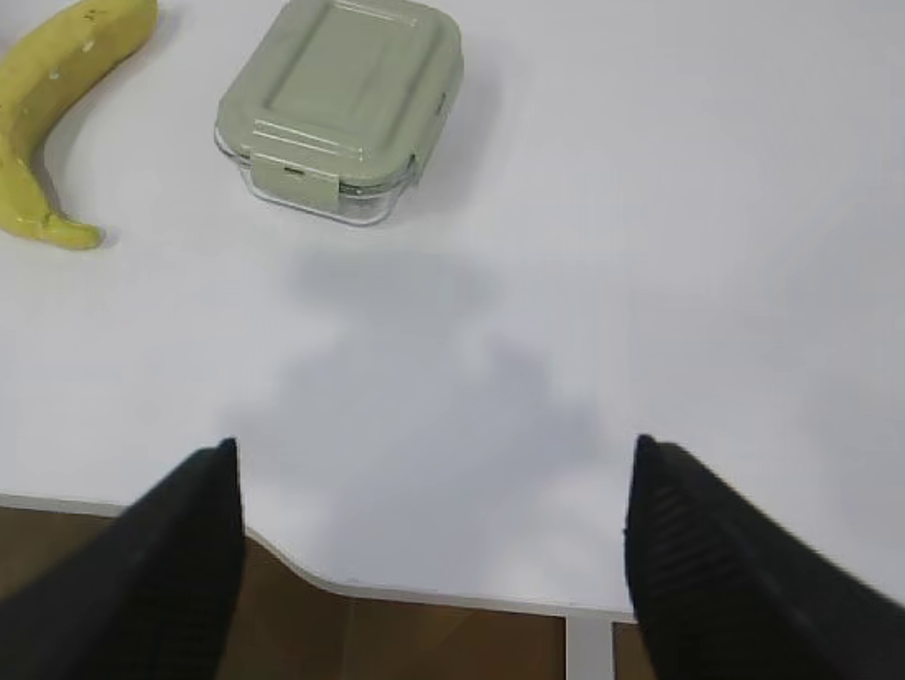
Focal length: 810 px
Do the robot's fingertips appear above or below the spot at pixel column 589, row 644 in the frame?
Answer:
Above
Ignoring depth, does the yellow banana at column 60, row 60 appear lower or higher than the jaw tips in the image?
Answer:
Higher
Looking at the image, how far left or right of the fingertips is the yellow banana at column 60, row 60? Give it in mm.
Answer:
Left by 197 millimetres
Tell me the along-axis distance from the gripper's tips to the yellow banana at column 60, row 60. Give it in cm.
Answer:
37.2 centimetres
